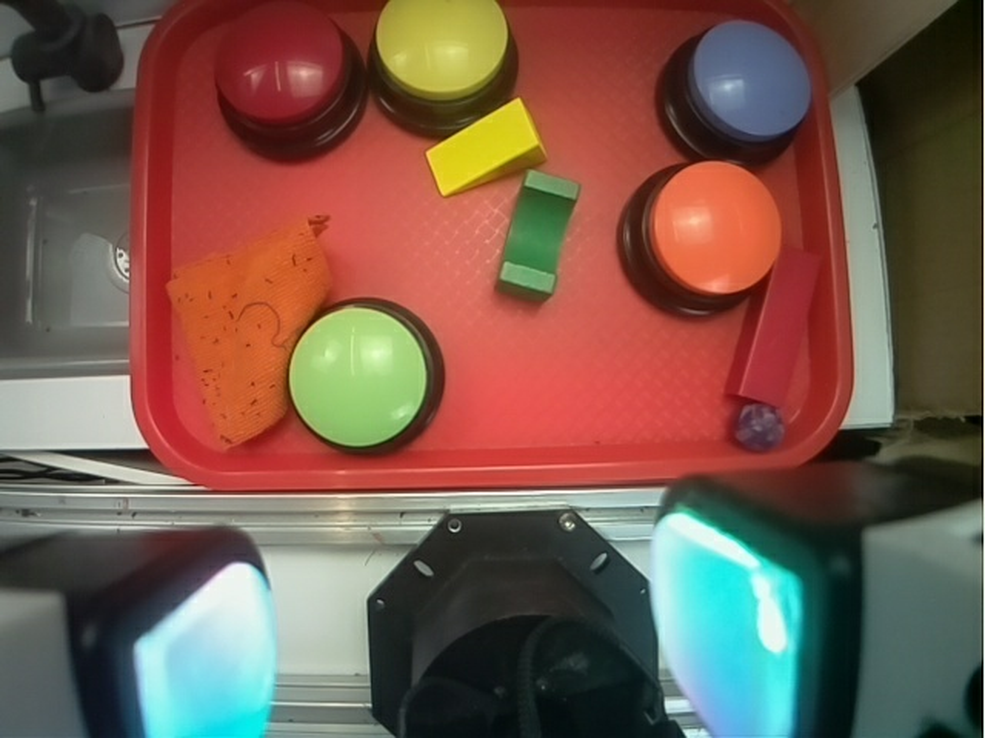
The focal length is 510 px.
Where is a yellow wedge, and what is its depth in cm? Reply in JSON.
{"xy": [485, 149], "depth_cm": 27.6}
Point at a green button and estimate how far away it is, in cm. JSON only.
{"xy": [357, 377], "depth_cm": 25.2}
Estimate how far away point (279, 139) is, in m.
0.273
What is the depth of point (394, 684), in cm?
25.5
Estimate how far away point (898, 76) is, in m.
0.288
